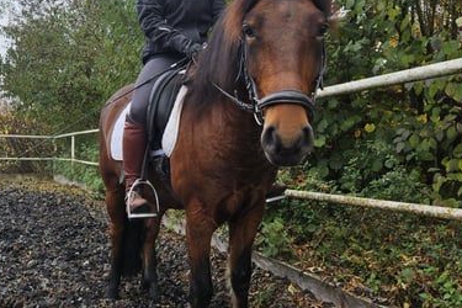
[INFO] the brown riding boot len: 0.44 m
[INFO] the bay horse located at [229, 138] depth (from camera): 1.77 m
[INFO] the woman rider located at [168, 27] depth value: 2.23 m
